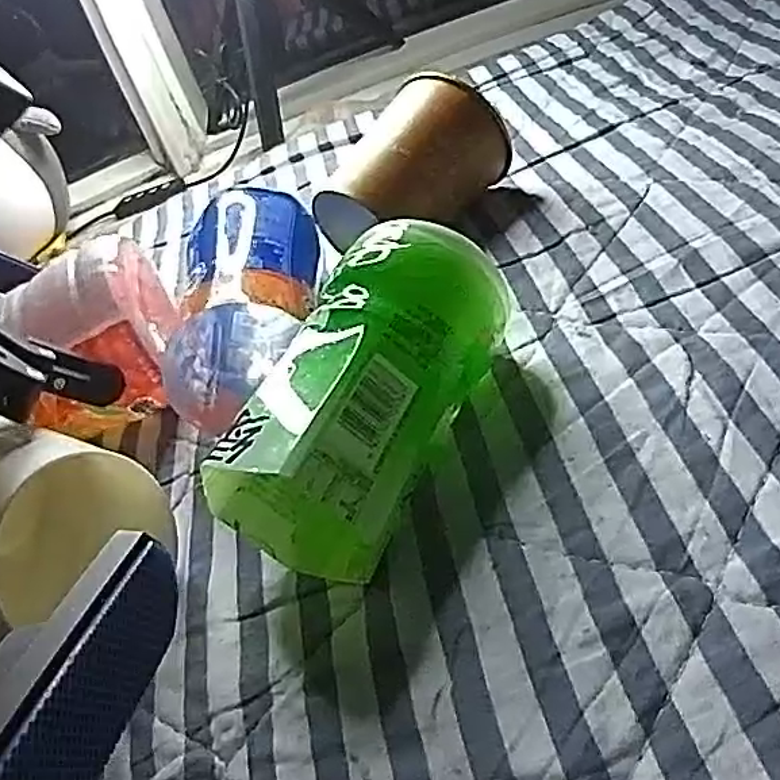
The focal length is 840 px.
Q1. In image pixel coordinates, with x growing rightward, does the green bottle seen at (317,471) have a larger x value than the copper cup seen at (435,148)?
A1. No

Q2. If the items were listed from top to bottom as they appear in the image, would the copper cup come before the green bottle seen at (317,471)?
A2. Yes

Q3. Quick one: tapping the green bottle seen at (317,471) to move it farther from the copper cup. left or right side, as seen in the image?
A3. Right

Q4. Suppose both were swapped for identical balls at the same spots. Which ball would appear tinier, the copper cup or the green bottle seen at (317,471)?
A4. The copper cup

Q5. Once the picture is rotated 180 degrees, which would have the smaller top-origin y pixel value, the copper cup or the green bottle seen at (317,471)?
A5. The green bottle

